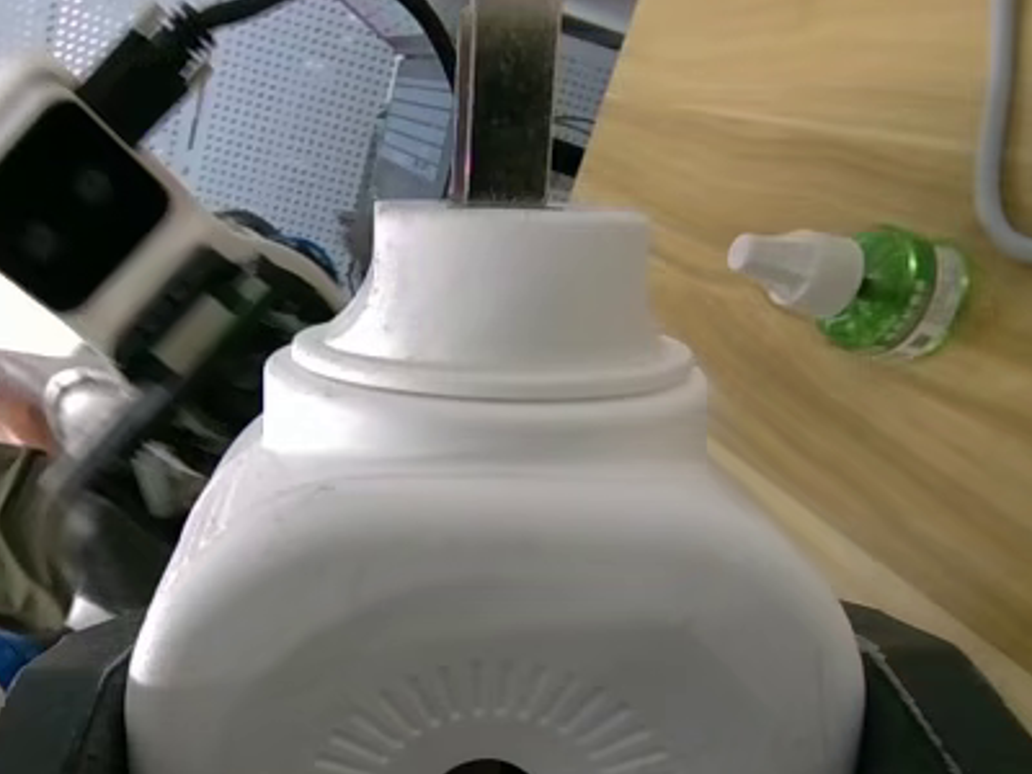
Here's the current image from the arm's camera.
gripper opening for the white cap at [808, 274] (cm): 2.5
the bottle at [883, 290]_width (cm): 4.0
the bottle at [883, 290] distance to camera (cm): 34.7
